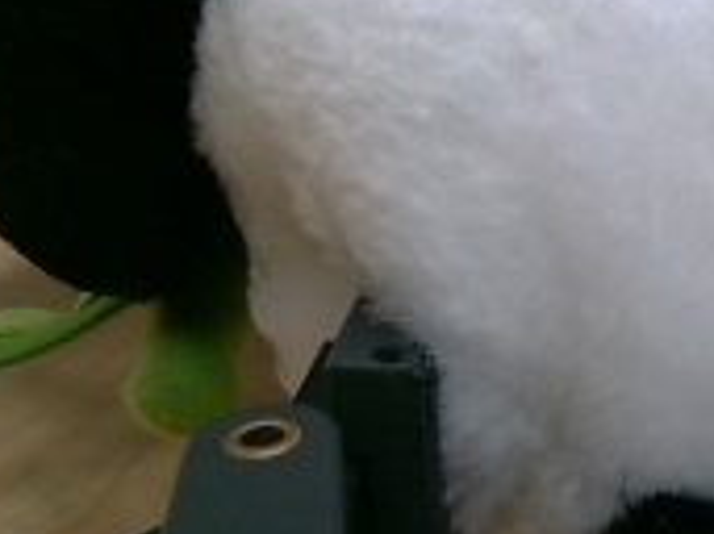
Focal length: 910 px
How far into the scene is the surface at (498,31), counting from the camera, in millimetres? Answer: 77 mm
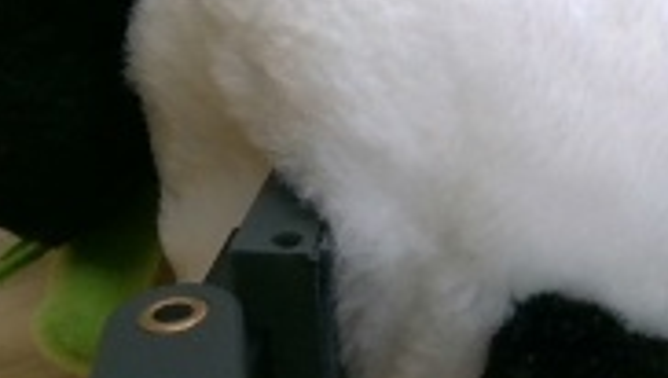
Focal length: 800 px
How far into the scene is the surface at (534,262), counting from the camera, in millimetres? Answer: 79 mm
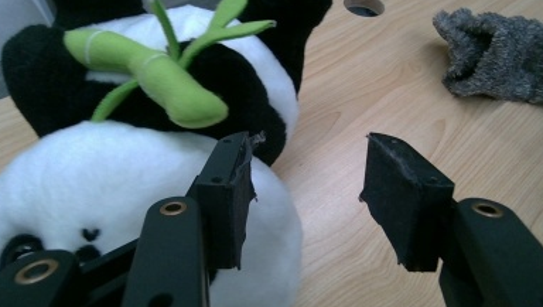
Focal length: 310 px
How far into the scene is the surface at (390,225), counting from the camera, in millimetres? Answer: 90 mm
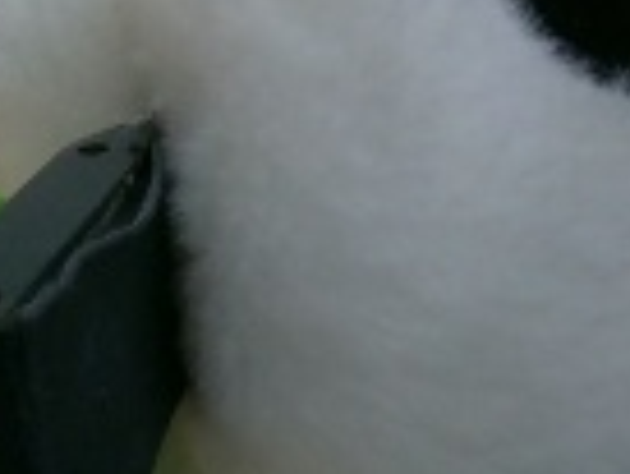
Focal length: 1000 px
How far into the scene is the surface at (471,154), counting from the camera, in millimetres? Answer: 79 mm
